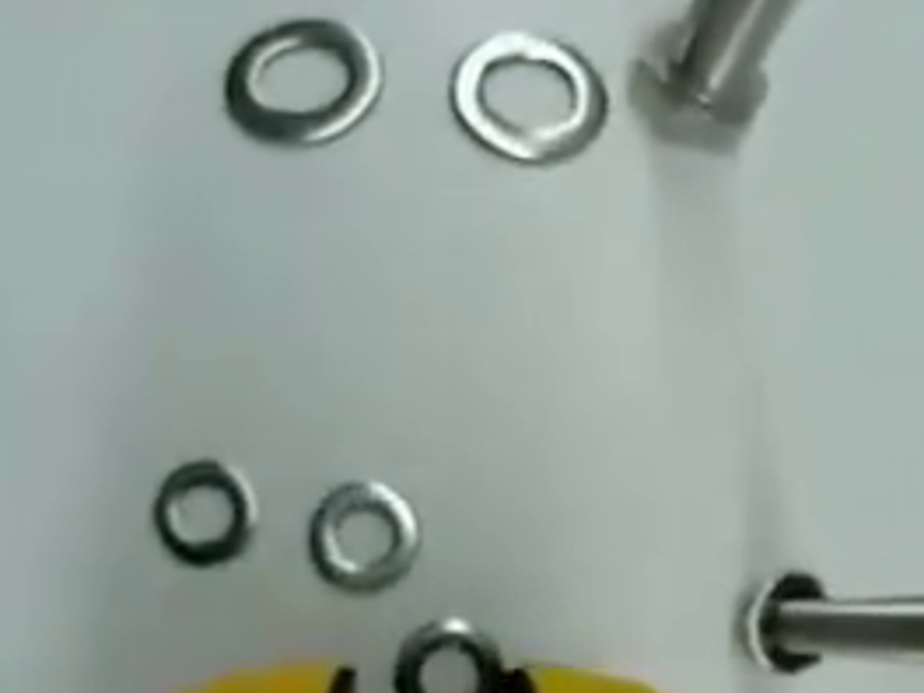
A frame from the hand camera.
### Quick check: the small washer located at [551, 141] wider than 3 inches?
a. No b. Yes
a. No

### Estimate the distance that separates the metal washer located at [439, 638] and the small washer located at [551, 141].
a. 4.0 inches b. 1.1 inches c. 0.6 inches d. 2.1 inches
a. 4.0 inches

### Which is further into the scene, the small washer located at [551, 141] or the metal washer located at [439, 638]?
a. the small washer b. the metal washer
a. the small washer

